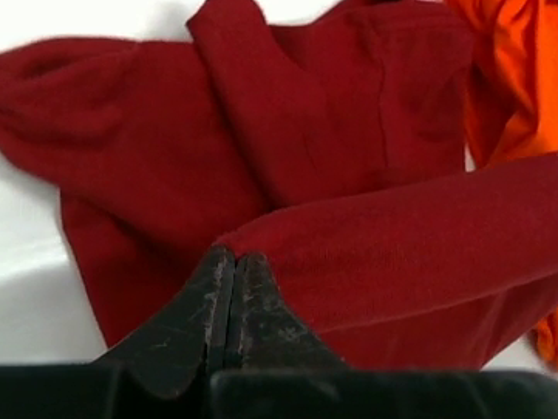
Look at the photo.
pixel 289,133 depth from viewpoint:
0.300 meters.
pixel 258,115 distance from viewpoint:
0.291 meters.
pixel 258,115 distance from pixel 317,161:
0.040 meters.
further back: pixel 10,51 or pixel 404,76:
Pixel 404,76.
depth to pixel 2,393:
0.034 meters.
range to pixel 317,161:
0.307 meters.
camera depth of pixel 411,5:
0.360 meters.
Euclidean distance pixel 411,5 to pixel 289,133:
0.128 meters.
